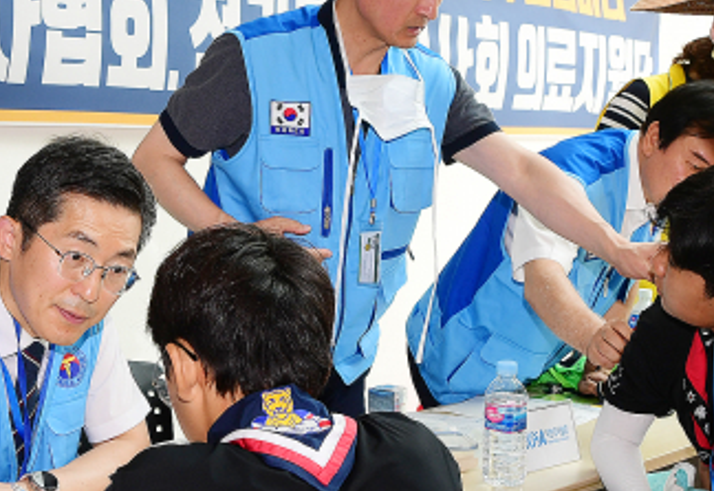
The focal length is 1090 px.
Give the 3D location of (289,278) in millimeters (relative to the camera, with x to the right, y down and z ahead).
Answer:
(-77, 38, 1243)

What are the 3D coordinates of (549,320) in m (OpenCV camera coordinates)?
(0.40, 0.16, 2.29)

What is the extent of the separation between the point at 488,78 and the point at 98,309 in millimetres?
2959

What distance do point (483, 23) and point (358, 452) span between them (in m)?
3.49

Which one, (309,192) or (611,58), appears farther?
(611,58)

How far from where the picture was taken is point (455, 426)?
2138mm

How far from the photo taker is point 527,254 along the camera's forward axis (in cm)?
242

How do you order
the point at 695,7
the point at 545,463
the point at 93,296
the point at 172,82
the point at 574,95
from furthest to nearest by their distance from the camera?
the point at 574,95
the point at 172,82
the point at 545,463
the point at 93,296
the point at 695,7

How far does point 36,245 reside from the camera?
5.58ft

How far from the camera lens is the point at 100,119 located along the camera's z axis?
3.10m

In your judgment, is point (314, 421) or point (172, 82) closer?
point (314, 421)

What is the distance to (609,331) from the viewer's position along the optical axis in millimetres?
2116

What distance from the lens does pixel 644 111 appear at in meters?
3.20

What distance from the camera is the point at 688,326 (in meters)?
1.86

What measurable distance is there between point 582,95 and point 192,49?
227 centimetres

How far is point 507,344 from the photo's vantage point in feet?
8.16

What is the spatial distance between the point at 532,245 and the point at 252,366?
1.32 meters

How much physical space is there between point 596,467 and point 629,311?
1.06 metres

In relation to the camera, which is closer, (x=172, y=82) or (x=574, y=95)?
(x=172, y=82)

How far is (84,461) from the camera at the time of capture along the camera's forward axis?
71.8 inches

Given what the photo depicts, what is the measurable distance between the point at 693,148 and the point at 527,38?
236 centimetres

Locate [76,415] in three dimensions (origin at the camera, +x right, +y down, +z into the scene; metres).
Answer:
(-0.48, 0.29, 1.86)

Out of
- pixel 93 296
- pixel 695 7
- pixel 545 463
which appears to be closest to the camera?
pixel 695 7
